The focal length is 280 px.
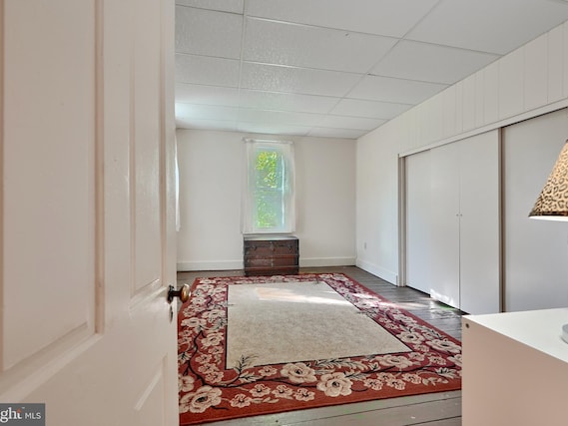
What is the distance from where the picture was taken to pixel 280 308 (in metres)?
3.10

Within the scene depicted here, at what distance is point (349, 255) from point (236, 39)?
423cm

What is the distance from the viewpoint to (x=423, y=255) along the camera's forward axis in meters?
3.58

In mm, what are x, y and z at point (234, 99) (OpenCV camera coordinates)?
(-606, -1399, 3508)

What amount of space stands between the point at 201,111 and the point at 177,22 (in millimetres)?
1967

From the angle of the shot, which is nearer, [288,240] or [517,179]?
[517,179]

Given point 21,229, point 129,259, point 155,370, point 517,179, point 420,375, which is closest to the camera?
point 21,229

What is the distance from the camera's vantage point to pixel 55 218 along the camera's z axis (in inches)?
15.9

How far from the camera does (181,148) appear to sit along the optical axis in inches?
193

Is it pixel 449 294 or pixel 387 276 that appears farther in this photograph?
pixel 387 276

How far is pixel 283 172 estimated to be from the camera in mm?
5240

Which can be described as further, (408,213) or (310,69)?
(408,213)

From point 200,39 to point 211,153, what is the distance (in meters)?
2.85

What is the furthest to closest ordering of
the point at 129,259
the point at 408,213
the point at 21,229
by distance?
the point at 408,213
the point at 129,259
the point at 21,229

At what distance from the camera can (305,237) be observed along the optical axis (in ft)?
17.6

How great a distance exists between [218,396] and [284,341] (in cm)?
76

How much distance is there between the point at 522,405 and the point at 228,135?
4.94 m

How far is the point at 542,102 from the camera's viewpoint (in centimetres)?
206

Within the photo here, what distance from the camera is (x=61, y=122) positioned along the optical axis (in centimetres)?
42

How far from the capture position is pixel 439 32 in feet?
6.81

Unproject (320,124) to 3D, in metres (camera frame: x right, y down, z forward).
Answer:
(0.60, -1.41, 4.47)

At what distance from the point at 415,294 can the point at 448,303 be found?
0.47 m

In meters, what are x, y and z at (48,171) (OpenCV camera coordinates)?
(-0.31, -0.06, 0.39)
